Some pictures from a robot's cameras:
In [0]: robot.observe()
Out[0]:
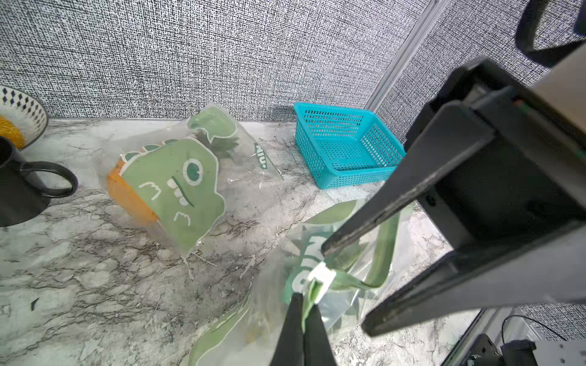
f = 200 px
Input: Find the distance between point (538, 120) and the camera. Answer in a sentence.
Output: The distance between the lens and point (538, 120) is 7.2 centimetres.
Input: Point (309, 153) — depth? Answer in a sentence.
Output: In this image, the depth of point (309, 153) is roughly 55.4 centimetres.
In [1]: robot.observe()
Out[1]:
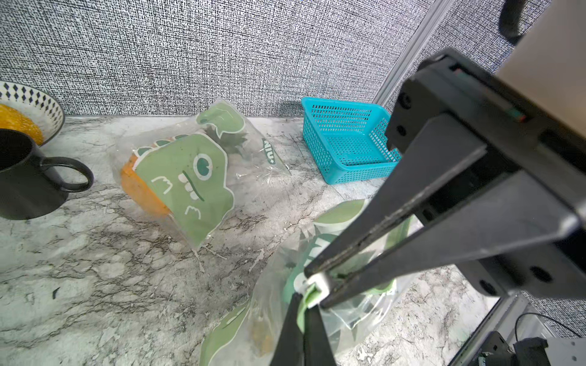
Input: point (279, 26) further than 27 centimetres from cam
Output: yes
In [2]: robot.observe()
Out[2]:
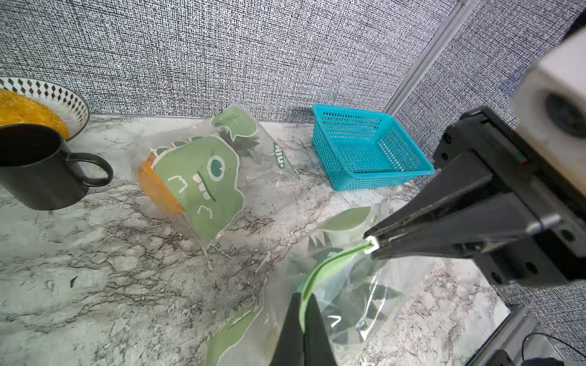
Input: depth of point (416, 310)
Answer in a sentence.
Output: The scene depth at point (416, 310) is 44.8 centimetres.
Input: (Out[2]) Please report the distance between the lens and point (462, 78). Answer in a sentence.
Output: As far as I can tell, point (462, 78) is 64.7 centimetres from the camera.
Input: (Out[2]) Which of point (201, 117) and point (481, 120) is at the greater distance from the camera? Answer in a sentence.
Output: Between point (201, 117) and point (481, 120), the more distant from the lens is point (201, 117).
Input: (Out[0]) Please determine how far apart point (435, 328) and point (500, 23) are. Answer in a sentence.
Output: The estimated distance from point (500, 23) to point (435, 328) is 74.2 centimetres.
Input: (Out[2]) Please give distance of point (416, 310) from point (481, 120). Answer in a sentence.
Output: Going straight from point (416, 310) to point (481, 120) covers 45.9 centimetres.
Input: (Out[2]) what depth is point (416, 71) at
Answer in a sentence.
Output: The camera is separated from point (416, 71) by 74.5 centimetres.
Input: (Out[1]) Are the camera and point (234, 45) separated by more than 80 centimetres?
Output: no
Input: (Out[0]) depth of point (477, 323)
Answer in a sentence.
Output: Seen from the camera, point (477, 323) lies at a depth of 48.0 centimetres.
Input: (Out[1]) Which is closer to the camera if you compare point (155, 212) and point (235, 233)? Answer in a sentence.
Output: Of point (155, 212) and point (235, 233), the camera is closer to point (155, 212).
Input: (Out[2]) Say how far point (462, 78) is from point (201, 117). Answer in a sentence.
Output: Point (201, 117) lies at a distance from point (462, 78) of about 81.1 centimetres.
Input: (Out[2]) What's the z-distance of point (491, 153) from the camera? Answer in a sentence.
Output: In camera coordinates, point (491, 153) has a depth of 11.6 centimetres.
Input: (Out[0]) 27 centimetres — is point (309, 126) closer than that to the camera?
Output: no
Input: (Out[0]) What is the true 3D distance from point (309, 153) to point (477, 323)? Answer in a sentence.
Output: Between point (309, 153) and point (477, 323), the distance is 55.4 centimetres.
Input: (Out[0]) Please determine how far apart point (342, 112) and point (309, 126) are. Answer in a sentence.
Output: The straight-line distance between point (342, 112) and point (309, 126) is 12.1 centimetres.
